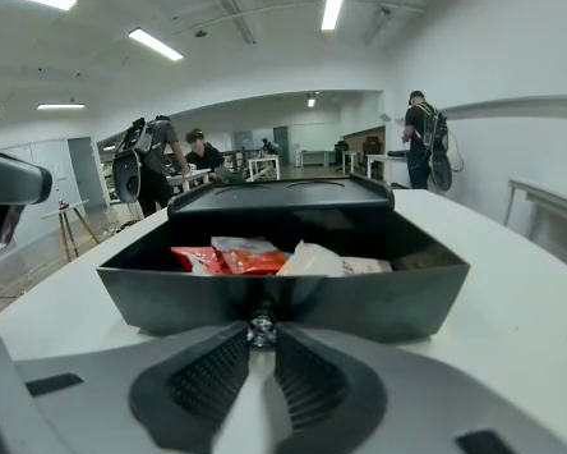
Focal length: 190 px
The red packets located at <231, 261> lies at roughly 154mm from the camera.
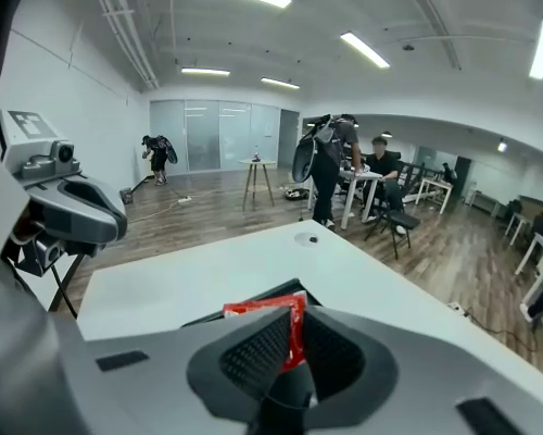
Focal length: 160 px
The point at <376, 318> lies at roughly 198mm from the camera.
